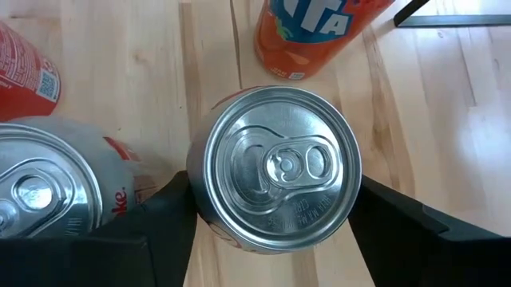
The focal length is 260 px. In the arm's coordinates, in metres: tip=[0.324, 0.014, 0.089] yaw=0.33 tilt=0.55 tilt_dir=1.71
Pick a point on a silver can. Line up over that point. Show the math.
Silver can: at (275, 166)
Spot straight below the gripper: (279, 185)
Offset right in the picture ≈ -0.008 m
Offset up in the picture ≈ 0.006 m
Picture right, in the arm's axes = (cos(yaw), sin(yaw)) = (cos(0.33), sin(0.33)) = (0.946, 0.324)
Picture up, in the arm's axes = (-sin(yaw), cos(yaw)) = (-0.324, 0.946)
Move = offset right × picture right + offset up × picture up = -0.008 × (0.946, 0.324) + 0.006 × (-0.324, 0.946) = (-0.010, 0.003) m
New position = tip + move = (0.324, 0.014) + (-0.010, 0.003) = (0.314, 0.017) m
Length of the move = √((-0.010)² + 0.003²) = 0.010 m
Lined up already (within 0.02 m)? 0.010 < 0.02, so yes
